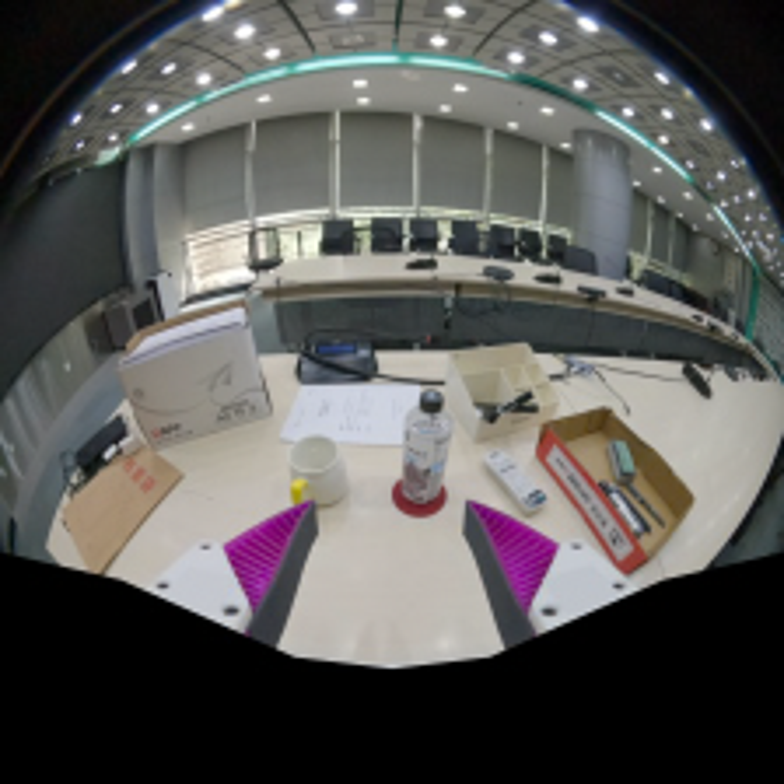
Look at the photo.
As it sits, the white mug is 3.3 inches tall.
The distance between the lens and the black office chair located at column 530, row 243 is 191.1 inches.
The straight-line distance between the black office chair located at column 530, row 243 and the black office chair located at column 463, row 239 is 55.5 inches.
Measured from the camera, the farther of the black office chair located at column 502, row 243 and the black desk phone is the black office chair.
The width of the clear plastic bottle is 2.4 inches.
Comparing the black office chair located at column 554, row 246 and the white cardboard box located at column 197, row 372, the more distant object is the black office chair.
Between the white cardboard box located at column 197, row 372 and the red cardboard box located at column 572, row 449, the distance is 30.8 inches.
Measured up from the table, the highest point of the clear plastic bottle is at 7.5 inches.
